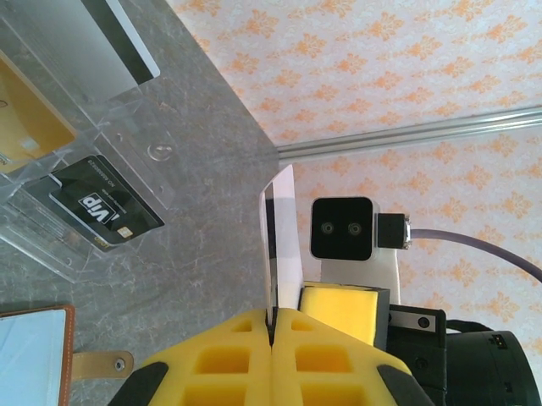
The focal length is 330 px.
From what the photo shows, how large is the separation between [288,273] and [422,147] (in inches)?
32.30

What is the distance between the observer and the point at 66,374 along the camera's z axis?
0.862 feet

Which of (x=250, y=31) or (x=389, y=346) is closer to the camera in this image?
(x=389, y=346)

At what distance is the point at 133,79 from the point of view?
0.766 feet

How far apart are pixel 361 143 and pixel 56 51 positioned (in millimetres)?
755

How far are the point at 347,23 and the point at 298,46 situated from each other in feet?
0.291

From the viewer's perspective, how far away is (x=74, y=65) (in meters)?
0.215

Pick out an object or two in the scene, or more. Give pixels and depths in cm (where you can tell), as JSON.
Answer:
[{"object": "grey striped card", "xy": [93, 41], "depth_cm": 21.1}, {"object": "black VIP card", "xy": [106, 206], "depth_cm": 26.1}, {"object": "gold card", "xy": [25, 127], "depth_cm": 20.3}, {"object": "clear acrylic tray", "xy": [161, 152]}]

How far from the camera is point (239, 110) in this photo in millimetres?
668

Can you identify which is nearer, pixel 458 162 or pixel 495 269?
pixel 495 269

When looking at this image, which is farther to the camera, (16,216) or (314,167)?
(314,167)

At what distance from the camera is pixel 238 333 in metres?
0.075

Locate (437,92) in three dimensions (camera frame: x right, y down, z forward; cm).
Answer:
(35.8, -23.4, 69.5)

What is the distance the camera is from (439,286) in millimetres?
722

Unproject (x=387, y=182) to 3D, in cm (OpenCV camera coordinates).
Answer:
(30.1, -5.4, 82.9)

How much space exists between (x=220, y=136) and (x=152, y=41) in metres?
0.191

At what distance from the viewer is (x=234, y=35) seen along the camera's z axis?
55.2cm

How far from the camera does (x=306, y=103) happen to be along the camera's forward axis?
2.421 feet
